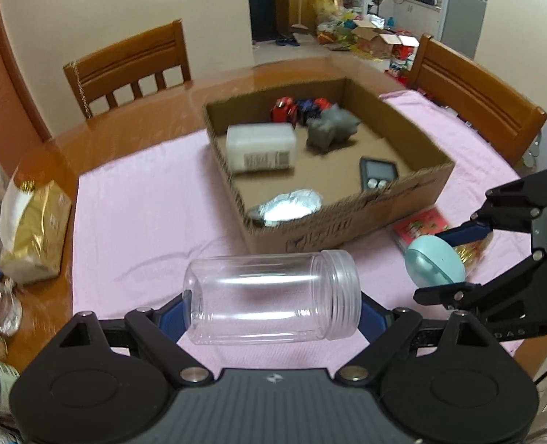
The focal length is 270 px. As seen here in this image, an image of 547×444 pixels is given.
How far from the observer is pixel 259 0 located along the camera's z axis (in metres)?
2.865

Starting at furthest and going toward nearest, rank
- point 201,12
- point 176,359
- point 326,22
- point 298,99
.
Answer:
point 326,22 > point 201,12 > point 298,99 > point 176,359

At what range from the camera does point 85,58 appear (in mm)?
541

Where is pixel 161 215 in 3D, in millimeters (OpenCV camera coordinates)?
(-141, -9, 320)

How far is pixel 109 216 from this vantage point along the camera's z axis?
1.056 ft

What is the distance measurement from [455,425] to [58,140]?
74.3 centimetres

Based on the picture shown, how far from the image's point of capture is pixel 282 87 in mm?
376

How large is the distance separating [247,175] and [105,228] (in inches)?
7.98

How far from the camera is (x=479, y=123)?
0.468 m

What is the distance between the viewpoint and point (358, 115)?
41.6 cm

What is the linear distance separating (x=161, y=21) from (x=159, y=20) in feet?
0.063

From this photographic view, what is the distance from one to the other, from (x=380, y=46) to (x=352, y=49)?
1.291 feet

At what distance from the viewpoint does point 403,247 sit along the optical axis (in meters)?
0.274

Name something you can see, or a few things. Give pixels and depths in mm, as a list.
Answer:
- red packet [421,224]: 289 mm
- teal egg-shaped case [433,264]: 184 mm
- pink cloth [139,211]: 324 mm
- cardboard box [350,225]: 257 mm

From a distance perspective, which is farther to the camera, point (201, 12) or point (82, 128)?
point (201, 12)

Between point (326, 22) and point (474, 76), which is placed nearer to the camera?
point (474, 76)

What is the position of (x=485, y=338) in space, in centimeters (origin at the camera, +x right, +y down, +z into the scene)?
(7.2, 3.9, 6.4)

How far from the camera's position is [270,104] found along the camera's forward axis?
1.285 feet
